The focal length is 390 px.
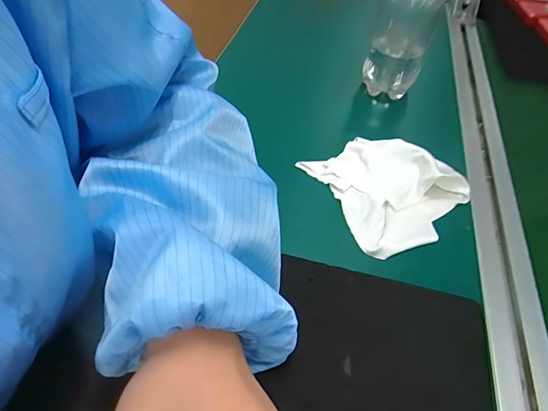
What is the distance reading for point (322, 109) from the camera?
0.76m

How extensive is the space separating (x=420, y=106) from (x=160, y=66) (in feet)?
1.62

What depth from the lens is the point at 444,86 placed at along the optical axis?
1.846ft

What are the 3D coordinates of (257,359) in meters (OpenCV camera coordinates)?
(-0.010, 0.089, 0.228)

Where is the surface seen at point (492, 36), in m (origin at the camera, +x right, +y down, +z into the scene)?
(0.399, -0.309, 0.715)

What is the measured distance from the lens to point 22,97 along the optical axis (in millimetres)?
160

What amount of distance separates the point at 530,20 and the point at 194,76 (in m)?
0.64

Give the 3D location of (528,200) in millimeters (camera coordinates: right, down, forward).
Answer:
(702, -14, 1084)

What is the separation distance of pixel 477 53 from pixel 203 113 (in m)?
0.62

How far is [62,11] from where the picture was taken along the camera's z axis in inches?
7.40

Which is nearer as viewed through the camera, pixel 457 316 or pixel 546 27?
pixel 457 316

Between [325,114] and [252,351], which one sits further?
[325,114]

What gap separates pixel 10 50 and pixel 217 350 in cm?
15.6

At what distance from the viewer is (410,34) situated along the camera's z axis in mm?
442

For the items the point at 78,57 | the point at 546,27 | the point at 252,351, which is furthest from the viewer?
the point at 546,27

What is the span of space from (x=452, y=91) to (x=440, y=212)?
0.31 metres

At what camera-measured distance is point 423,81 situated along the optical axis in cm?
56.4

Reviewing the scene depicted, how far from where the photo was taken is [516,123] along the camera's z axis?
878 millimetres

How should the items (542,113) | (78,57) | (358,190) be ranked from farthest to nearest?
(542,113) → (358,190) → (78,57)

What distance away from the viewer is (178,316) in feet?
0.55

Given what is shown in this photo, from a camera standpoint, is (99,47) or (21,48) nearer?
(21,48)

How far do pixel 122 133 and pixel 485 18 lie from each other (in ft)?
2.33

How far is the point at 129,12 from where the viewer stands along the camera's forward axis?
8.70 inches
